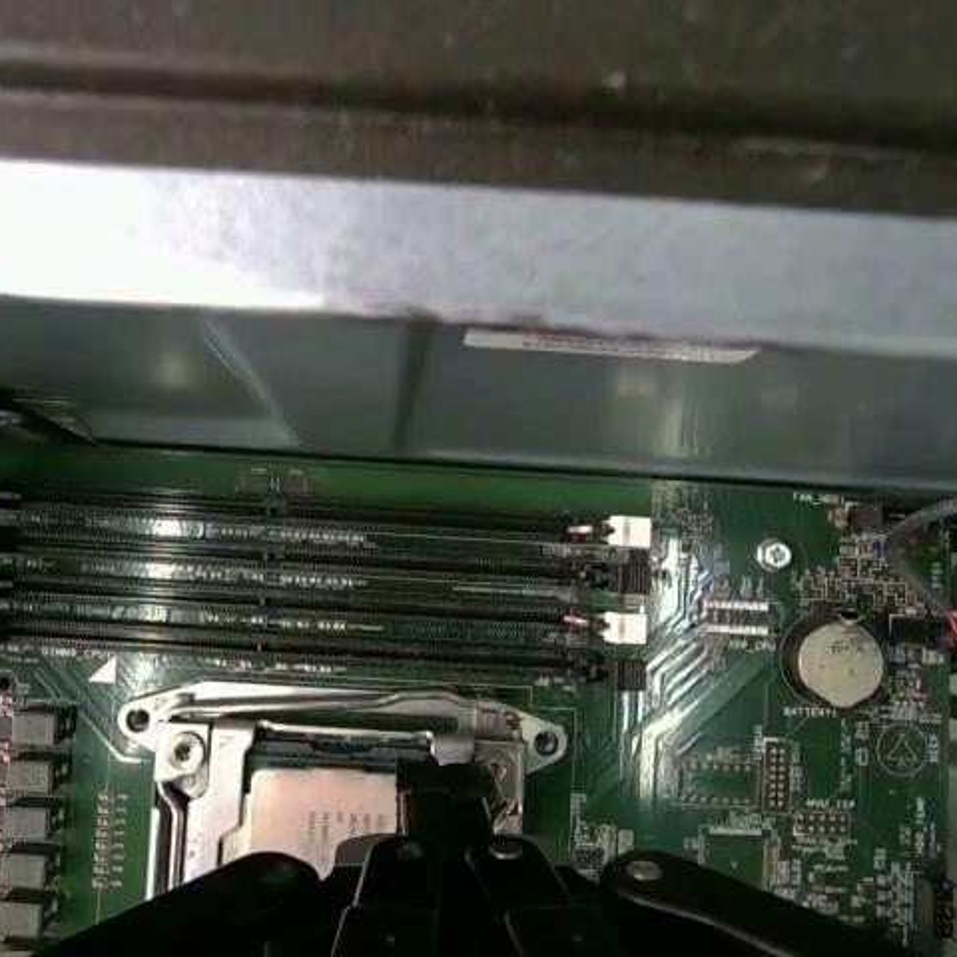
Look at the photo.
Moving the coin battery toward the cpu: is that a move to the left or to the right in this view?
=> Left
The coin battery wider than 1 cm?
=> Yes
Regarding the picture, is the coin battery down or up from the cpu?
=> Up
